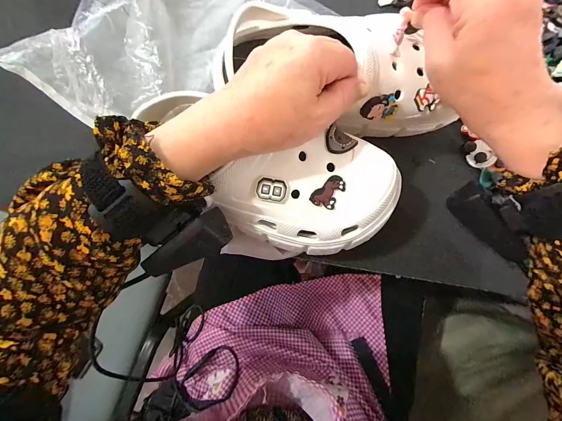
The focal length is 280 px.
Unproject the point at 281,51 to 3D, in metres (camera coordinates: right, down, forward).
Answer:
(0.001, -0.097, 0.172)

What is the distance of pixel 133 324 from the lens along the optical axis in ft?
2.022

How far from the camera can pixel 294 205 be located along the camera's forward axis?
0.743ft

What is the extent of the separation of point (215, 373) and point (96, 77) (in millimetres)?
438

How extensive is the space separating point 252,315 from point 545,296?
15.96 inches

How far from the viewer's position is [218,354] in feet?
1.548

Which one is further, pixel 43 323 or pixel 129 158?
pixel 43 323

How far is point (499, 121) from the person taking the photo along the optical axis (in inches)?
7.47

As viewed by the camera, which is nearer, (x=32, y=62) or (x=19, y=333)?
(x=19, y=333)

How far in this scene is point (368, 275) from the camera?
0.545 m

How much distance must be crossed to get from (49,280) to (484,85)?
12.14 inches

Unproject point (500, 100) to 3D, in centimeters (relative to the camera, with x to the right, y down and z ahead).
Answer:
(13.8, -6.9, 17.9)

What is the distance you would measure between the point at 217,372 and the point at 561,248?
1.509 ft

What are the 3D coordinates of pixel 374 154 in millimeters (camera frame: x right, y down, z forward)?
(75, -46, 229)

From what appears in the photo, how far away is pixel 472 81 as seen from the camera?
0.602 feet

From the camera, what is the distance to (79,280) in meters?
0.194

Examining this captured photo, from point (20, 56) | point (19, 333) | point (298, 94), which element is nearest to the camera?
point (298, 94)

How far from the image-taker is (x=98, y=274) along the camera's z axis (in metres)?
0.203

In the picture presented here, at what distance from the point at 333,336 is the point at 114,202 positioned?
0.444m

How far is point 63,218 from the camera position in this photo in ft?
0.580

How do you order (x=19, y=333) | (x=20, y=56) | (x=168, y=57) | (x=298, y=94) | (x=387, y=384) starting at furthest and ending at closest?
(x=387, y=384)
(x=168, y=57)
(x=20, y=56)
(x=19, y=333)
(x=298, y=94)

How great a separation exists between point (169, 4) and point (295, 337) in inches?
20.76

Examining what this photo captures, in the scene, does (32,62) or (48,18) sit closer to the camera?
(32,62)
